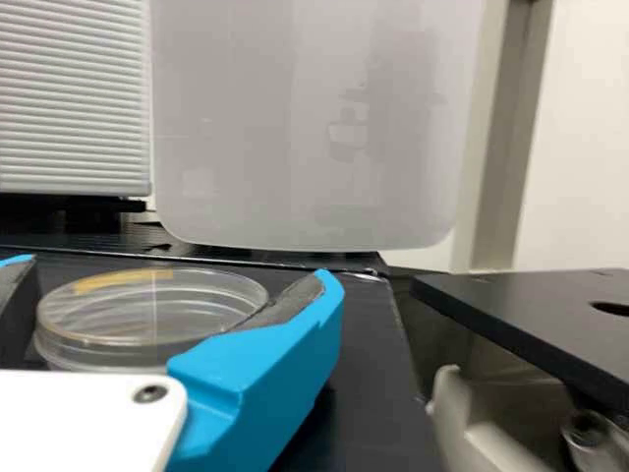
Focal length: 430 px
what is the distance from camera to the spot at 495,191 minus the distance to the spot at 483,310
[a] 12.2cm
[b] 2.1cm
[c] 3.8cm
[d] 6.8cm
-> [d]
